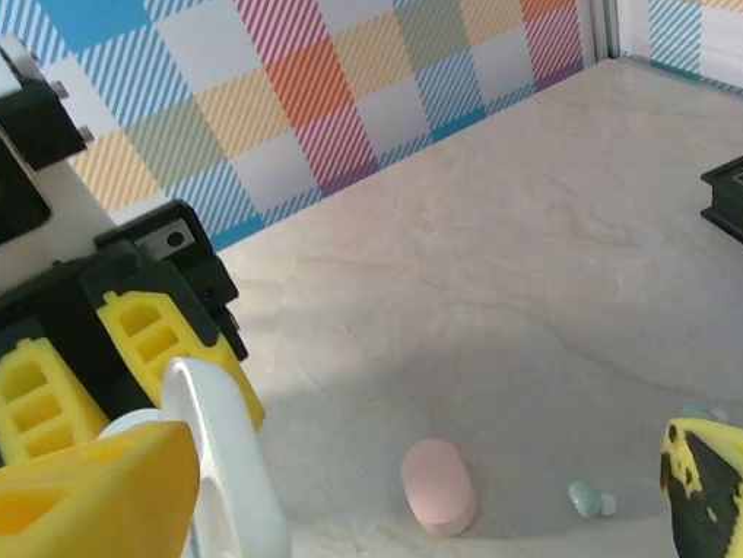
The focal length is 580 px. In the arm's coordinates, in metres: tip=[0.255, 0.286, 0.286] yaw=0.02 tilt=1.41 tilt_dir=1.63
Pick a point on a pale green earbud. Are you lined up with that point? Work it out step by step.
Pale green earbud: pixel (590, 501)
Going straight down, the gripper lands: below the image
Offset right in the image: about 0.035 m
Offset up in the image: about 0.123 m
Image right, in the arm's axes = (cos(yaw), sin(yaw)) = (cos(0.02), sin(0.02)) = (1.000, 0.020)
Image up, in the arm's axes = (-sin(yaw), cos(yaw)) = (-0.020, 1.000)
Move = offset right * image right + offset up * image up = 0.035 * (1.000, 0.020) + 0.123 * (-0.020, 1.000) = (0.033, 0.124) m
Goal = tip + move = (0.255, 0.286) + (0.033, 0.124) = (0.288, 0.410) m
Length of the move = sqrt(0.033^2 + 0.124^2) = 0.128 m
Lined up (within 0.02 m)? 0.128 >= 0.02, so no
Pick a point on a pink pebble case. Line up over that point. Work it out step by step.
Pink pebble case: pixel (438, 484)
Going straight down, the gripper lands: below the image
Offset right in the image: about -0.052 m
Offset up in the image: about 0.142 m
Image right, in the arm's axes = (cos(yaw), sin(yaw)) = (cos(0.02), sin(0.02)) = (1.000, 0.020)
Image up, in the arm's axes = (-sin(yaw), cos(yaw)) = (-0.020, 1.000)
Move = offset right * image right + offset up * image up = -0.052 * (1.000, 0.020) + 0.142 * (-0.020, 1.000) = (-0.055, 0.141) m
Goal = tip + move = (0.255, 0.286) + (-0.055, 0.141) = (0.200, 0.427) m
Length of the move = sqrt((-0.055)^2 + 0.141^2) = 0.151 m
Lined up to begin with (within 0.02 m)? 0.151 >= 0.02, so no
